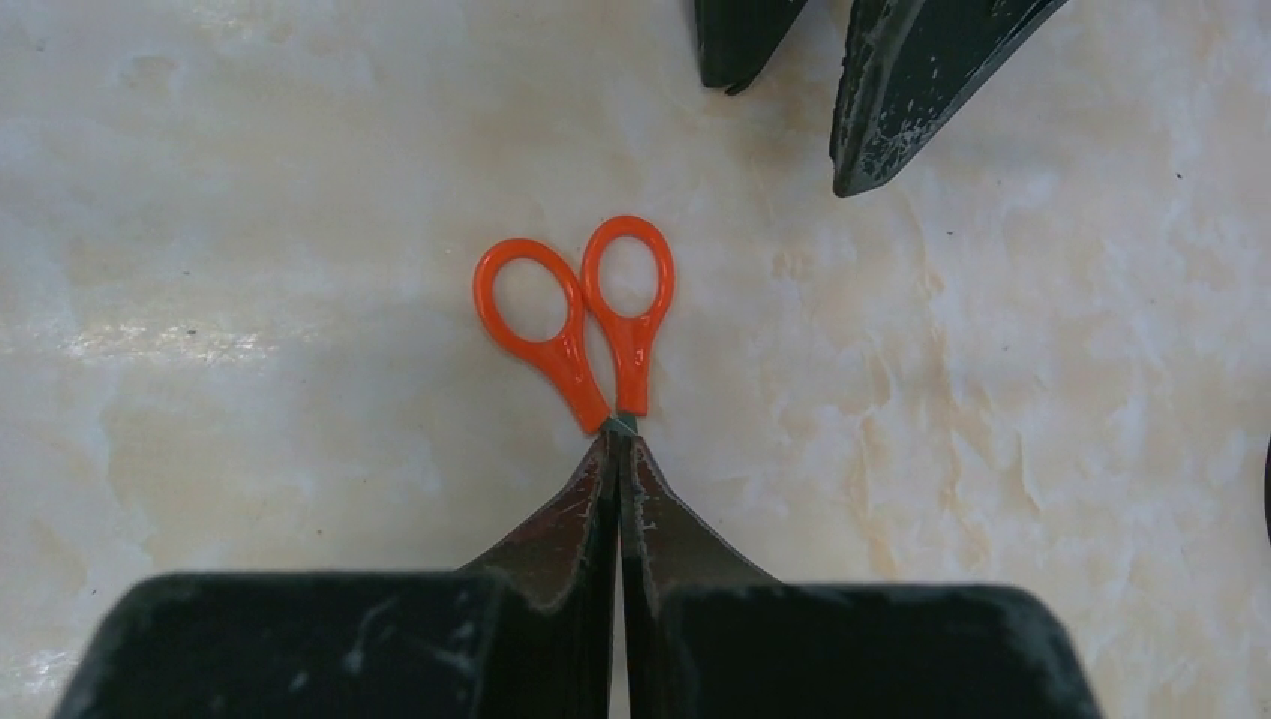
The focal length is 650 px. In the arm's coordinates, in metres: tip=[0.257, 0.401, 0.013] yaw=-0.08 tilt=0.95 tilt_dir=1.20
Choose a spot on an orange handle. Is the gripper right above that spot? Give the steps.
Orange handle: at (628, 330)
Spot straight below the gripper: (611, 451)
Offset right in the image: about 0.004 m
Offset up in the image: about 0.028 m
Image right, in the arm's axes = (cos(yaw), sin(yaw)) = (cos(-0.08), sin(-0.08)) = (0.997, -0.080)
Image up, in the arm's axes = (-sin(yaw), cos(yaw)) = (0.080, 0.997)
Move = offset right * image right + offset up * image up = 0.004 * (0.997, -0.080) + 0.028 * (0.080, 0.997) = (0.006, 0.028) m
Goal = tip + move = (0.257, 0.401) + (0.006, 0.028) = (0.263, 0.429) m
Length of the move = sqrt(0.006^2 + 0.028^2) = 0.029 m
Lined up (within 0.02 m)? 0.029 >= 0.02, so no
